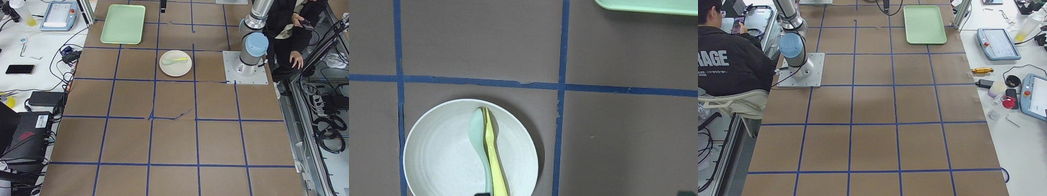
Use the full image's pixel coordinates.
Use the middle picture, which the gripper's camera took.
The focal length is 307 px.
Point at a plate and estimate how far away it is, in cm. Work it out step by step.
Position in the image: (437, 166)
Edge pixels: (403, 162), (538, 162)
Apparent size = 538 - 403 = 135 px
Real size: about 19.9 cm
Distance = focal length * real size / apparent size = 307 * 19.9 / 135 = 45.3 cm
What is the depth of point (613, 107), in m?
0.458
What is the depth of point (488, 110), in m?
0.453
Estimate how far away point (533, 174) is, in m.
0.465
